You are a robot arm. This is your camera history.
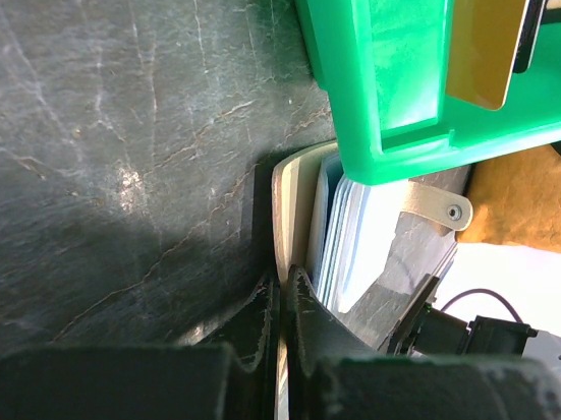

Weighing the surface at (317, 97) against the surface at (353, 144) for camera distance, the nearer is the surface at (353, 144).
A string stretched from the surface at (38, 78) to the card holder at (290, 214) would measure 8.5 cm.
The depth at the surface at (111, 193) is 8.2 cm.
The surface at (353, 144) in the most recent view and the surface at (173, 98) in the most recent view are 4.6 cm apart.
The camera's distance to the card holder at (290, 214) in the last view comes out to 13.5 cm.
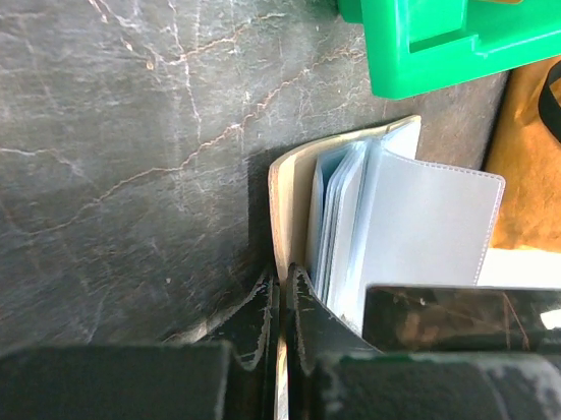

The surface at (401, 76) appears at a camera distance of 11.4 cm.
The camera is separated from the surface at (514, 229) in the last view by 55.0 cm.
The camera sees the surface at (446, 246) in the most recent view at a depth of 18.3 cm.
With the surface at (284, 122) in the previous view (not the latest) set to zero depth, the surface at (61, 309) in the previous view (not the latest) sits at -4.6 cm.
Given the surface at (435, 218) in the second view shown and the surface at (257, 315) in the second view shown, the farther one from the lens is the surface at (435, 218) in the second view shown.
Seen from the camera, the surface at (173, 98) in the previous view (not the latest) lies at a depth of 8.7 cm.
